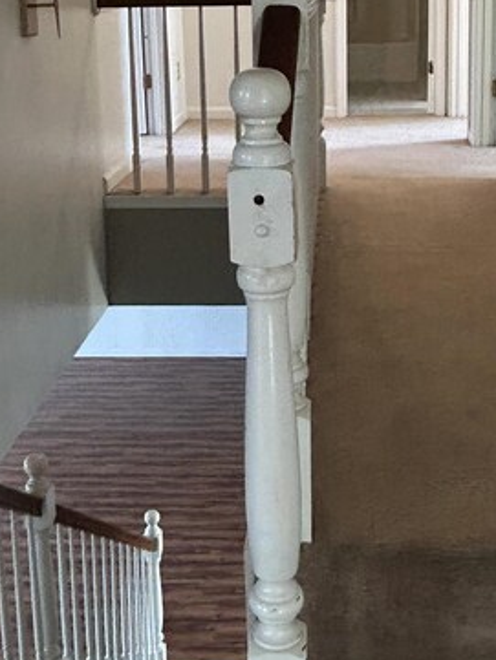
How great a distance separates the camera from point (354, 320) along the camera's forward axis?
2824 millimetres

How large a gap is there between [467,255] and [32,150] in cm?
157

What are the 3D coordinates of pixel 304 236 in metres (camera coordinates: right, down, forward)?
(0.09, -0.15, 1.64)

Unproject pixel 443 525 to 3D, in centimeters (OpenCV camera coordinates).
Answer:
(34, 33, 185)

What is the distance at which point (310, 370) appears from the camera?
2500 mm

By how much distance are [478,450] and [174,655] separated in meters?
2.87

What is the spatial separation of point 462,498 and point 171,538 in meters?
3.44

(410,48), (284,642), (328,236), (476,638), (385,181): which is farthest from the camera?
(410,48)

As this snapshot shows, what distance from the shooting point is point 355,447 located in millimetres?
2133

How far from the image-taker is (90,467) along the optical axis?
5694 mm

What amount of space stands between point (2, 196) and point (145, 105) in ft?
9.88

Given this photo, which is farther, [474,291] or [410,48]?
[410,48]

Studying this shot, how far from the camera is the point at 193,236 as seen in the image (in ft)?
15.5

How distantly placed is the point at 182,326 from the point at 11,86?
3.62 meters

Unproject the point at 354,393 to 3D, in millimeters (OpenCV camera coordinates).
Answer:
(241, 140, 2375)

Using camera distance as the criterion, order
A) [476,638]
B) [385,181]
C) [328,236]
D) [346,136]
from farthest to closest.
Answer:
[346,136], [385,181], [328,236], [476,638]

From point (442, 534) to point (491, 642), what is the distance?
0.19m

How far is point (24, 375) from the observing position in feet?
11.9

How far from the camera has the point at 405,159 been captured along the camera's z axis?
532 centimetres

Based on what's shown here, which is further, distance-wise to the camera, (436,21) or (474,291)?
(436,21)

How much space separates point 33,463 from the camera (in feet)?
10.6

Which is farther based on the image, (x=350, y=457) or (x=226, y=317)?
(x=226, y=317)

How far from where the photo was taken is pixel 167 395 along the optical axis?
641 cm
